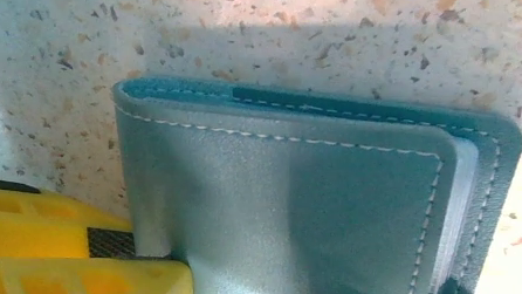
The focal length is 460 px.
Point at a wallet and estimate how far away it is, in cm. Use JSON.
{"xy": [329, 219], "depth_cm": 9.0}
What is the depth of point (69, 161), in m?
0.125
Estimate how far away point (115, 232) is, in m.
0.120
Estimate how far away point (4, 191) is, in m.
0.116
